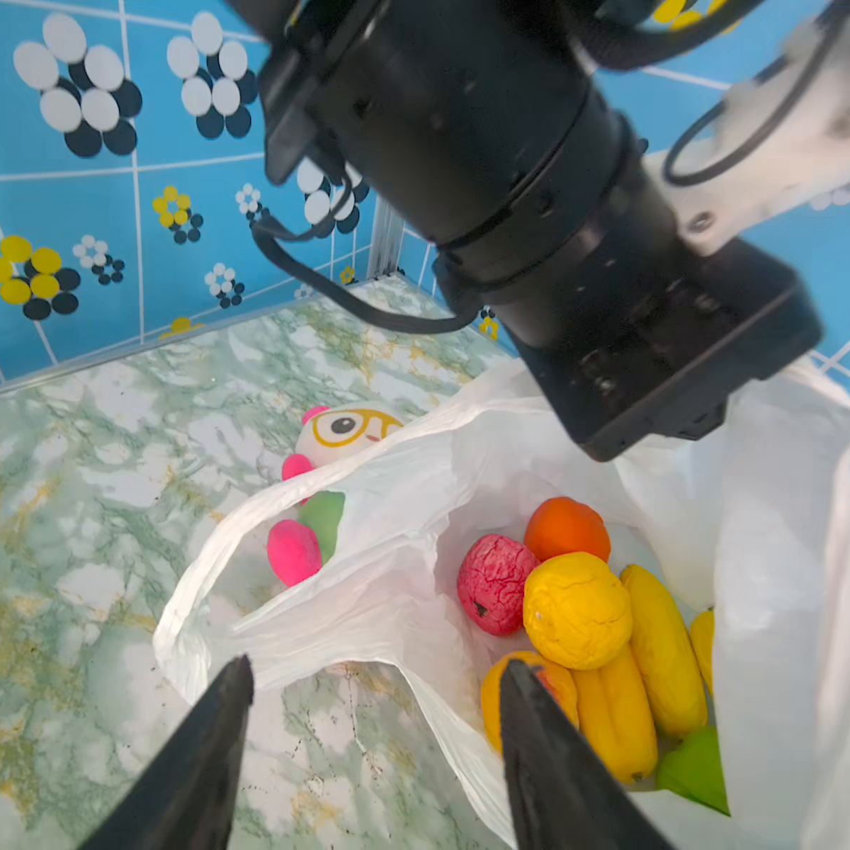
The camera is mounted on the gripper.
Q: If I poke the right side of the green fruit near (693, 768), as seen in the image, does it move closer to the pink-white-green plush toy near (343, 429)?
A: Yes
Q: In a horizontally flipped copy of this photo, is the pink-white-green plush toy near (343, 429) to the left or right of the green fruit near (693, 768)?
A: Right
